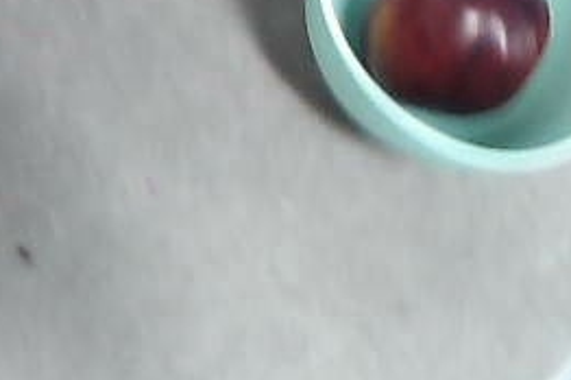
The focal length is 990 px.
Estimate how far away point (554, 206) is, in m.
0.384
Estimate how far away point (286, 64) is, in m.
0.352
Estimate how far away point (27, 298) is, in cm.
29.3
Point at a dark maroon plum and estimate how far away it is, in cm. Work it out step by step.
Location: (458, 22)
Endpoints: (372, 9), (541, 52)
Size in pixels = √((541 − 372)² + (52 − 9)²) = 174 px
Actual size ≈ 5.9 cm
Depth = focal length × actual size / size in pixels = 990 × 5.9 / 174 = 33.6 cm
